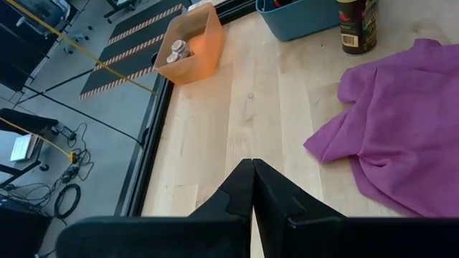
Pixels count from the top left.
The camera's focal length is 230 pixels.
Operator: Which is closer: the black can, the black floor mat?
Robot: Looks like the black can.
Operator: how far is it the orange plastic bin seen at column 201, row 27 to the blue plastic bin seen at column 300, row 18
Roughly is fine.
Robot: Around 12 inches, point to point.
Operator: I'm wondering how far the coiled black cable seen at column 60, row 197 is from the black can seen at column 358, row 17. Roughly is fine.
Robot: 100 inches
